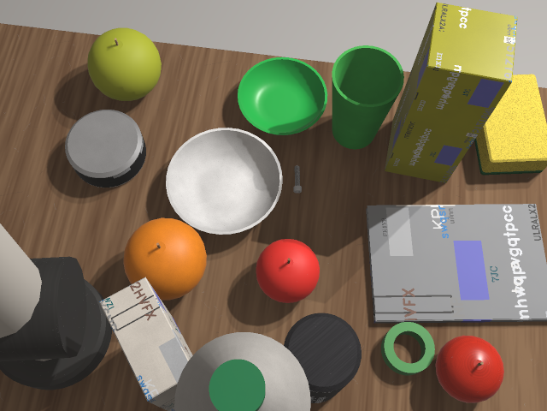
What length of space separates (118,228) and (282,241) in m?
0.19

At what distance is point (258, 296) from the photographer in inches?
26.35

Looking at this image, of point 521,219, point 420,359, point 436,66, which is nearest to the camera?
point 436,66

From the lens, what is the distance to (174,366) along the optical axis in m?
0.48

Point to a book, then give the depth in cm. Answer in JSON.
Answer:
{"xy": [456, 263], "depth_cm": 67.4}

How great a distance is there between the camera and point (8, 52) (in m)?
0.78

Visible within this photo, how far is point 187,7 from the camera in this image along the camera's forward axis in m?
1.75

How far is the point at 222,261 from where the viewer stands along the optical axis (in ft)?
2.24

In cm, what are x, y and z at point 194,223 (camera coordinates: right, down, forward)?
(-8.4, 1.9, 67.2)

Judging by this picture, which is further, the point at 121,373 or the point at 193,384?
the point at 121,373

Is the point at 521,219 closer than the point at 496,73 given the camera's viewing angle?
No

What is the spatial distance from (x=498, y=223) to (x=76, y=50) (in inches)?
21.38

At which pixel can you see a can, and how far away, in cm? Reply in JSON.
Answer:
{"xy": [325, 353], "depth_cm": 52.8}

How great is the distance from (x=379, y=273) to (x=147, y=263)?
0.24 meters

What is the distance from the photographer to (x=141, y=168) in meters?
0.72

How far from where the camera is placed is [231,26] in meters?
1.73

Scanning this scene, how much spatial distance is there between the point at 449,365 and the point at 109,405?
0.33 meters

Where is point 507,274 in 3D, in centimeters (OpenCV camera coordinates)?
(24.8, 7.3, 67.0)

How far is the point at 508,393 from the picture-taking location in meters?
0.64
